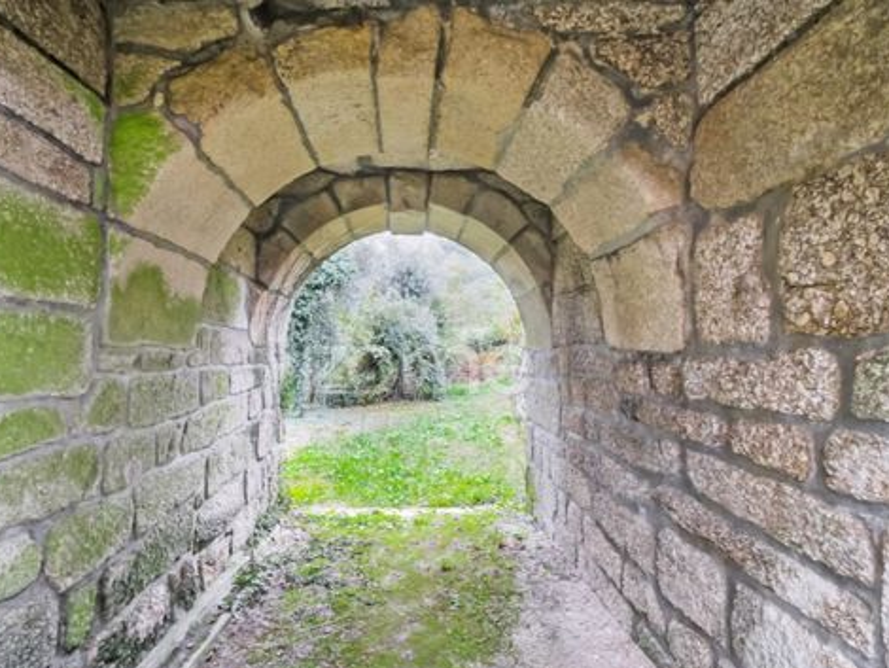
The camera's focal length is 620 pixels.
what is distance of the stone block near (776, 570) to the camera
About 1.22 m.
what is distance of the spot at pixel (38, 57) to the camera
About 1.32 m.
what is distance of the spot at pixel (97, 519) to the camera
About 1.53 m.
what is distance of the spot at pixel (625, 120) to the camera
About 1.50 m.
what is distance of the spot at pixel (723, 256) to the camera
About 1.38 m.
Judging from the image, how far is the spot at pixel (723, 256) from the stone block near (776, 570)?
That's roughly 0.67 m.
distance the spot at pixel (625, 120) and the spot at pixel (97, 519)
Best guess: 1.62 m.
